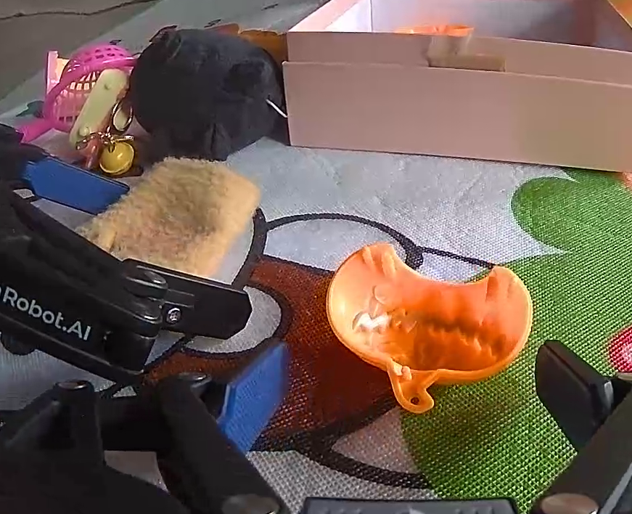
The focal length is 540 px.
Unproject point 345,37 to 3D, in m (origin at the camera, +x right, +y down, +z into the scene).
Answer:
(0.012, -0.110, 0.257)

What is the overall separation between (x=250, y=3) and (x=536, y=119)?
679 mm

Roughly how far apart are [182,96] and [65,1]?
4.601 ft

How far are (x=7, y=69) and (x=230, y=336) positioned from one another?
3.439 feet

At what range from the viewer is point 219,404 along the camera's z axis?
0.10m

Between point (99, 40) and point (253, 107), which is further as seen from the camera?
point (99, 40)

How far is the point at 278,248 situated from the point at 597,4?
1.065 feet

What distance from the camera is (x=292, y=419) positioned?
158 millimetres

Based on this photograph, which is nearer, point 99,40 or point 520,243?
point 520,243

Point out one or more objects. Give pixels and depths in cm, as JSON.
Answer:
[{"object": "orange toy mould", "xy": [428, 311], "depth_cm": 14.4}]

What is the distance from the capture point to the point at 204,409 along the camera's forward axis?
0.09m

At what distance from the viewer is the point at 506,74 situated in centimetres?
24.1

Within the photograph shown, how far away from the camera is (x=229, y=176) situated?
229 mm

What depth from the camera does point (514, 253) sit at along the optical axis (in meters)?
0.21

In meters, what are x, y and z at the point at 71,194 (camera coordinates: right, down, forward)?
(-0.113, -0.026, 0.229)

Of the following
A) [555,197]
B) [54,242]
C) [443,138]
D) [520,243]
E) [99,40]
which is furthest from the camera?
[99,40]

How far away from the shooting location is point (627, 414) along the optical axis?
76mm

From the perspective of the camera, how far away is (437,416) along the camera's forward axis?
15.3 centimetres
